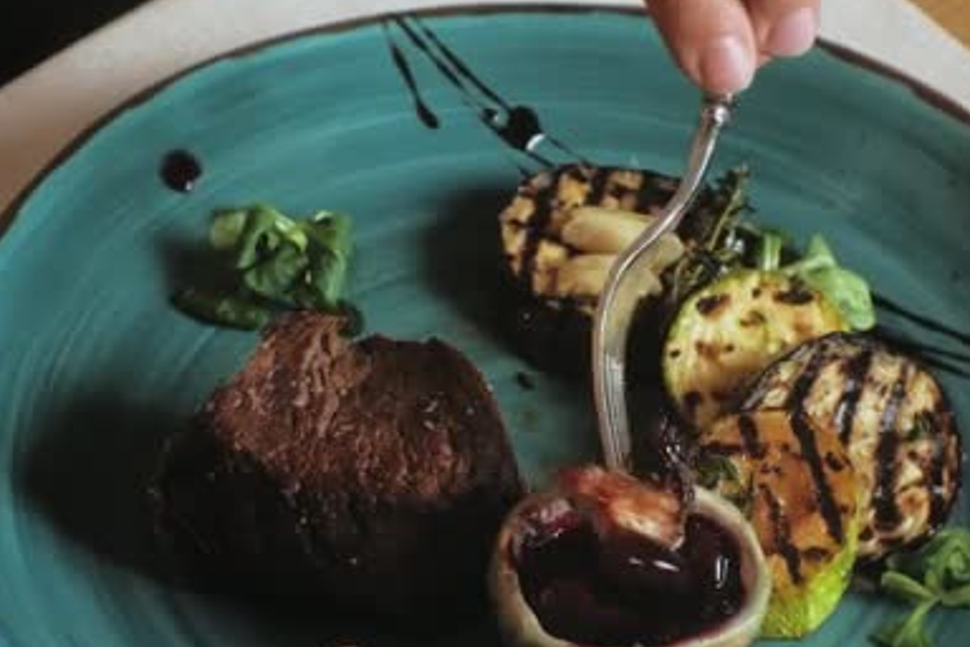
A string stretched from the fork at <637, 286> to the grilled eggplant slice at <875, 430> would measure 7.0 cm.
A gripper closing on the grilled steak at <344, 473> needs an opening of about 8.2 cm.
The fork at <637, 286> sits 68.0 cm from the camera.
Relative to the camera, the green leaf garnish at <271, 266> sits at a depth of 68.3 cm.
